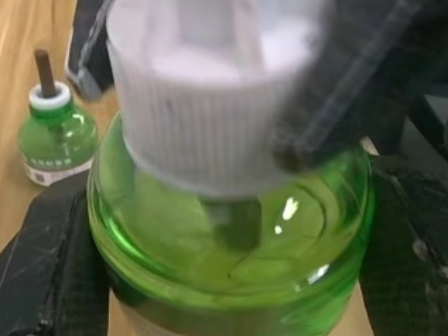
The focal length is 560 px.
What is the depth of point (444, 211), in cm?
7.2
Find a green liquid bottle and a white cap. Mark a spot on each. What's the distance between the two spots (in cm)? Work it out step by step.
Green liquid bottle: at (233, 285), depth ≈ 7.0 cm
White cap: at (212, 24), depth ≈ 5.5 cm
Offset in the image plane ≈ 3.0 cm
Depth offset = 7.0 - 5.5 = 1.5 cm
Distance = sqrt(offset in the image plane^2 + depth offset^2) = sqrt(3.0^2 + 1.5^2) = 3.4 cm
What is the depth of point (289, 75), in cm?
5.6
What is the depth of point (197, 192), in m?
0.066
